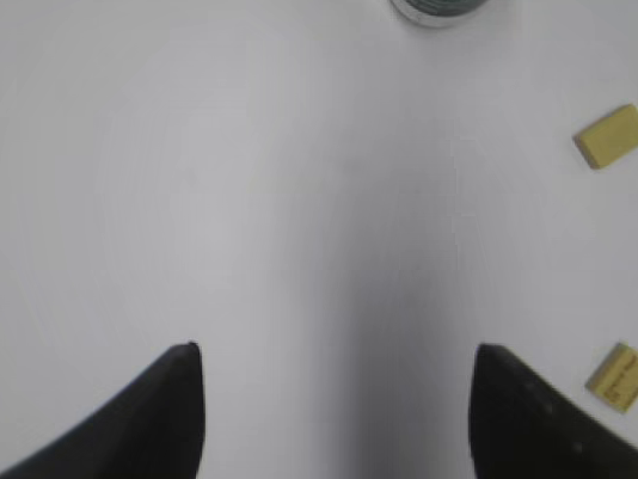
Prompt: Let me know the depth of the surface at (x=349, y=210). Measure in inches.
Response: 12.6 inches.

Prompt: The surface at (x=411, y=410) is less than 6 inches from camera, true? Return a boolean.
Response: False

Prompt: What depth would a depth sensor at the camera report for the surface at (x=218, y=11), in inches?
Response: 12.2 inches.

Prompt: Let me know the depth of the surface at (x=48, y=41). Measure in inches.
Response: 12.3 inches.

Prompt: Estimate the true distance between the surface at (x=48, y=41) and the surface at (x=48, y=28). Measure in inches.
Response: 0.3 inches.

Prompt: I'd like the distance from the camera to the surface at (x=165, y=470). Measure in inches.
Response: 3.8 inches.

